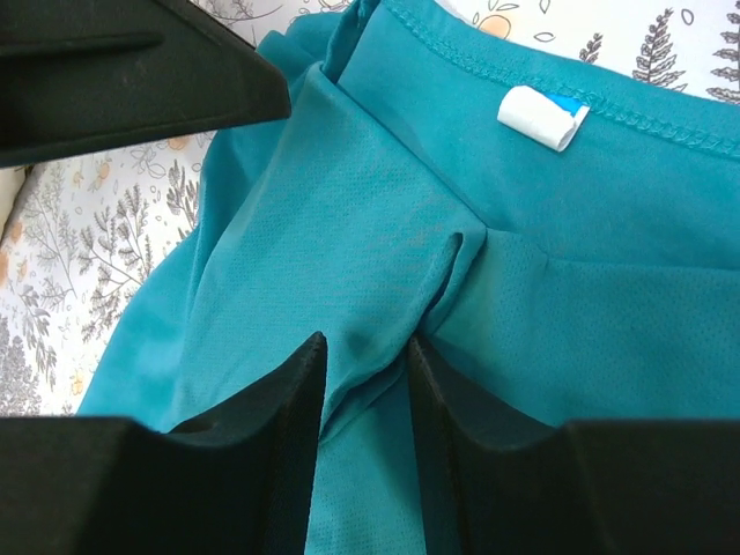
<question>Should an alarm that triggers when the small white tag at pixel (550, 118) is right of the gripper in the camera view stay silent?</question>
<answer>no</answer>
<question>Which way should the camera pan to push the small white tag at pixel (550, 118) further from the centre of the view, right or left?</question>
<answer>left</answer>
